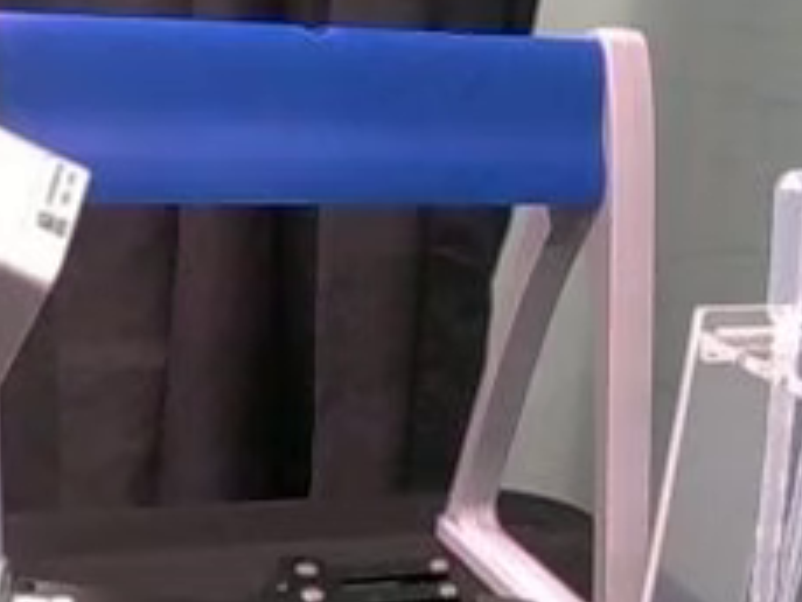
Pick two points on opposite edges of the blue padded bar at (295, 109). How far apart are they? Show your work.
Actual size ≈ 6.8 cm
Edges: (292, 205), (298, 26)
Size in pixels = √((298 - 292)² + (205 - 26)²) = 179 px
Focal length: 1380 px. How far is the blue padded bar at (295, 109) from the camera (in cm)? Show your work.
Distance from the camera = focal length · actual size / size in pixels = 1380 · 6.8 / 179 = 52.4 cm
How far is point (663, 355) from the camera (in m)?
1.20
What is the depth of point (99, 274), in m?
1.09
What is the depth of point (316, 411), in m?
0.95
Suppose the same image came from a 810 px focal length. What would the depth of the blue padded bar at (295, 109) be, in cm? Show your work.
Distance from the camera = focal length · actual size / size in pixels = 810 · 6.8 / 179 = 30.8 cm
